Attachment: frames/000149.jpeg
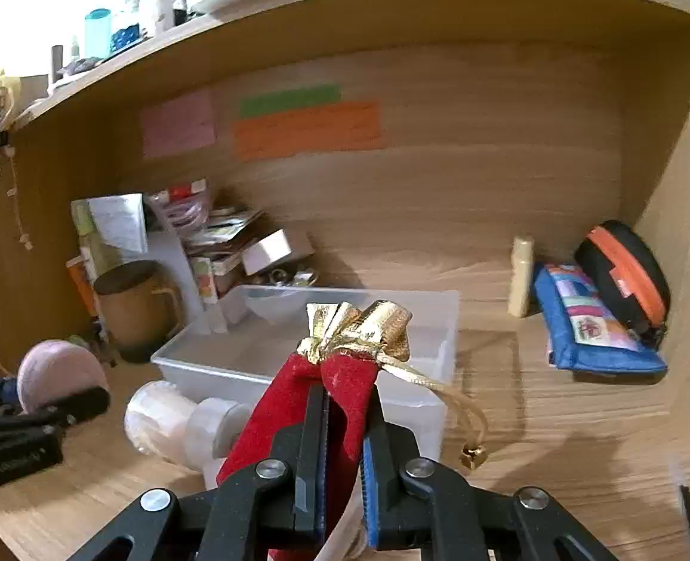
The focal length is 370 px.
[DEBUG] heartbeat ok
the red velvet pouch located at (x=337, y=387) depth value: 10.5 cm
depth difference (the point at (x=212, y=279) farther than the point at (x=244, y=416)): 19.6 cm
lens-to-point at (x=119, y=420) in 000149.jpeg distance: 32.0 cm
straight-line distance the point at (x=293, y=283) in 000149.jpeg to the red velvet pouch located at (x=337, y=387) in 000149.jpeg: 37.0 cm
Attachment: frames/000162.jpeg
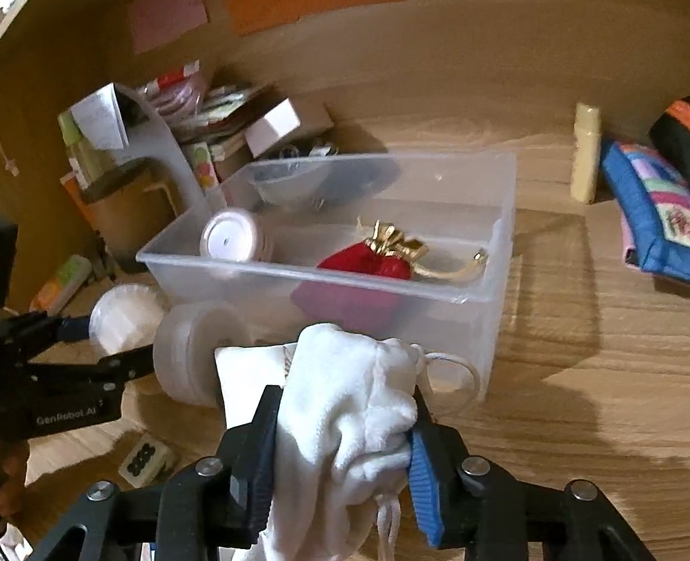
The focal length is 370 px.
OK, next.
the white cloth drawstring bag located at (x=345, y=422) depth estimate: 9.4 cm
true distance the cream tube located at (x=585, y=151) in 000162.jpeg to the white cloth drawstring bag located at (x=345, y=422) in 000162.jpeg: 33.6 cm
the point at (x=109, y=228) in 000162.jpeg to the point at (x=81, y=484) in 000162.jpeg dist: 27.1 cm
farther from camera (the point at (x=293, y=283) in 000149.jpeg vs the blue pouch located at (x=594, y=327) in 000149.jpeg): the point at (x=293, y=283) in 000149.jpeg
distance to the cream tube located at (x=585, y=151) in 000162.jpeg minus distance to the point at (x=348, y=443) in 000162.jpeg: 18.9 cm
